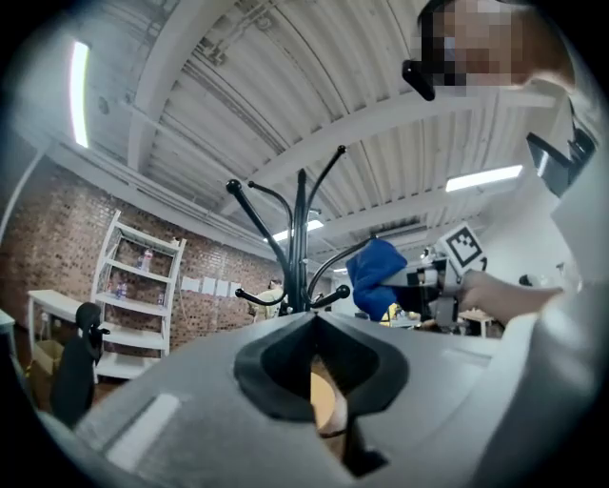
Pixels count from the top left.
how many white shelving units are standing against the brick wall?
one

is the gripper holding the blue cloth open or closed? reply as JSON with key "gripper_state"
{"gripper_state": "closed"}

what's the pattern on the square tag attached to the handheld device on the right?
black and white fiducial-style marker

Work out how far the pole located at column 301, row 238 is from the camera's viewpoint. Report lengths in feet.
1.0 feet

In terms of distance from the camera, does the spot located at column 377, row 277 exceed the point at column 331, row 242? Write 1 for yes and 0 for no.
0

